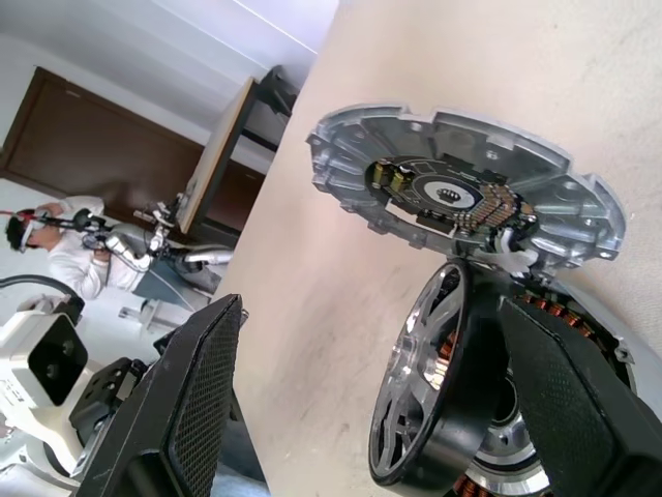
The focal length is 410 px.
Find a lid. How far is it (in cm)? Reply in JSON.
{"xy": [460, 183], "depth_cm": 11.5}
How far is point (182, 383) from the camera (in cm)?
7.1
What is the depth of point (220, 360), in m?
0.089
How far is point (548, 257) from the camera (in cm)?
12.4
